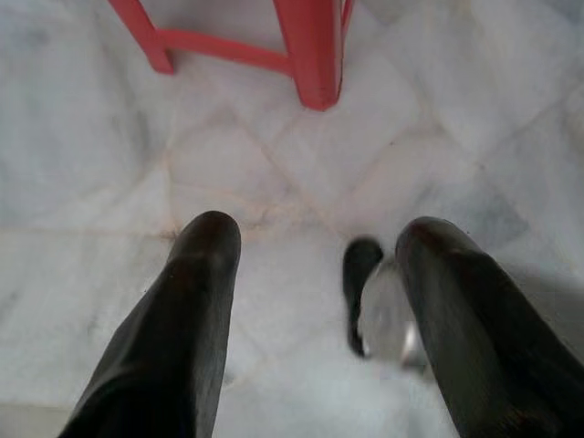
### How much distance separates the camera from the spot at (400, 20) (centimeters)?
63.3 centimeters

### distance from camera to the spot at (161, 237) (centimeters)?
65.7 centimeters

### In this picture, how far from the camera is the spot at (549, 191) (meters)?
0.616 meters

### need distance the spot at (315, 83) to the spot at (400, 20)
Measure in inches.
9.0 inches

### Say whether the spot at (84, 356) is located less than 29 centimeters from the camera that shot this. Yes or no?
No

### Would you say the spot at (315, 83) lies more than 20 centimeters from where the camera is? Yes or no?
Yes

